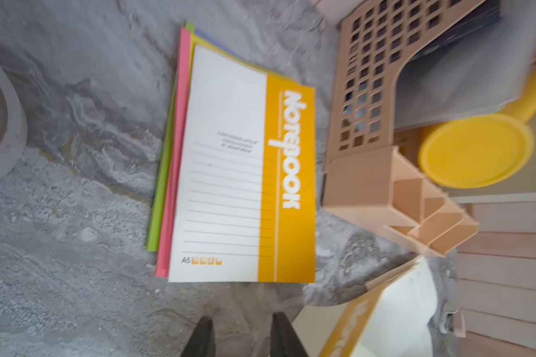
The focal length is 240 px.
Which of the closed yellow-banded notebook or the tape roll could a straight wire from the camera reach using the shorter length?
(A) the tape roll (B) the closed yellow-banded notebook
A
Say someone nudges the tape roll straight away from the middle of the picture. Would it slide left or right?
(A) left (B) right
A
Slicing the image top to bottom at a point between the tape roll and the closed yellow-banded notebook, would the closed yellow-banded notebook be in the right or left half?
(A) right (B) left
A
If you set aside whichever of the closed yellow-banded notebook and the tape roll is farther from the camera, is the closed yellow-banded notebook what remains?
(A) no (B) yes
A
